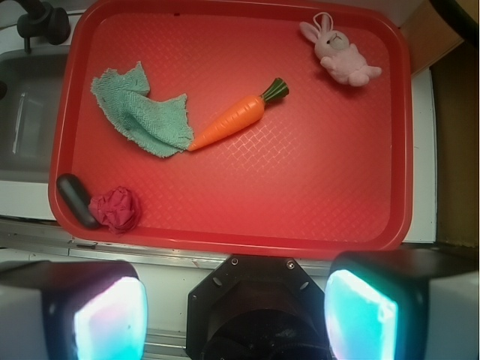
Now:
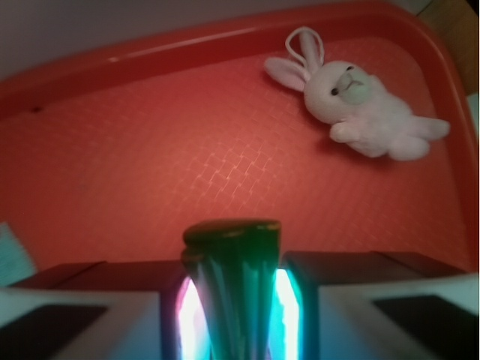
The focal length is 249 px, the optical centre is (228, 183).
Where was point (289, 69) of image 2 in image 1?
[311, 30]
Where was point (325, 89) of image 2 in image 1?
[324, 40]
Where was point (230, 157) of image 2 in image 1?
[267, 65]
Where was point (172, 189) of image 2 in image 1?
[232, 72]
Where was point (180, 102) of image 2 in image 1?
[250, 32]
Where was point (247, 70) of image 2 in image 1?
[289, 26]
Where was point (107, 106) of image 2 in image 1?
[213, 23]
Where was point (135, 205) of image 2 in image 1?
[211, 74]
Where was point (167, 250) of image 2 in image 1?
[220, 100]
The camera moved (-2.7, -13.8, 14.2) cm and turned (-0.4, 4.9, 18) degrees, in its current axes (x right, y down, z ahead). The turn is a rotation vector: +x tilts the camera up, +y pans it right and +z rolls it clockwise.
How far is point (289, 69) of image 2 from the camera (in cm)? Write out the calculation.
Same point in image 1: (311, 30)
Lens distortion: too large to triangulate
Estimated depth ≈ 16.6 cm
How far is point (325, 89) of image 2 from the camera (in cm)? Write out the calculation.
Same point in image 1: (324, 40)
Lens distortion: too large to triangulate
Estimated depth ≈ 15.0 cm
